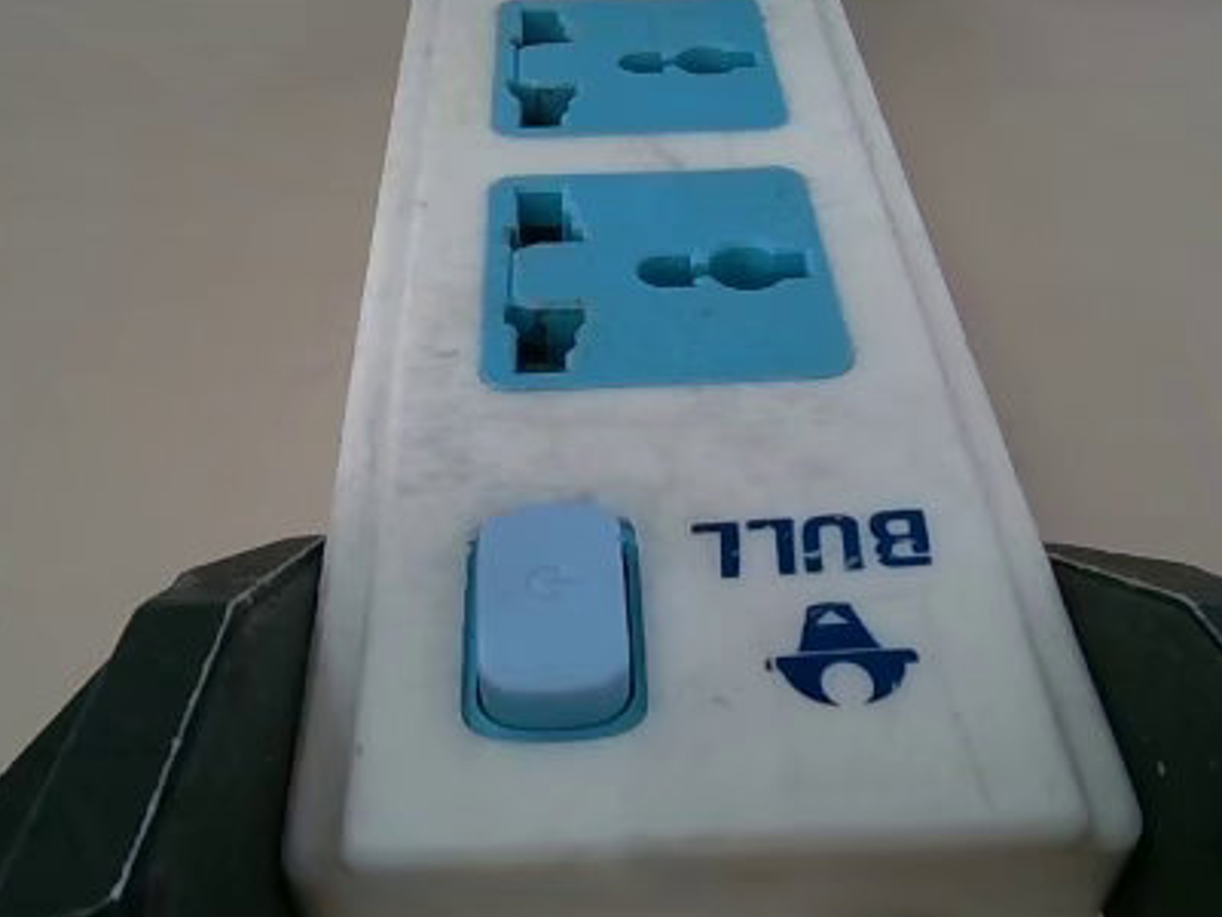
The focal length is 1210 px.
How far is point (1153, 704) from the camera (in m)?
0.07
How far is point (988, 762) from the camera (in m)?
0.08
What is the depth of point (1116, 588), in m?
0.08
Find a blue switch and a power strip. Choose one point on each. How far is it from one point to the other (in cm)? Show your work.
Blue switch: pixel (554, 567), depth ≈ 8.3 cm
Power strip: pixel (704, 713), depth ≈ 7.8 cm
Difference in the image plane ≈ 1.3 cm
Depth difference = 8.3 − 7.8 = 0.5 cm
Total distance = √(difference in the image plane² + depth difference²) = √(1.3² + 0.5²) = 1.4 cm
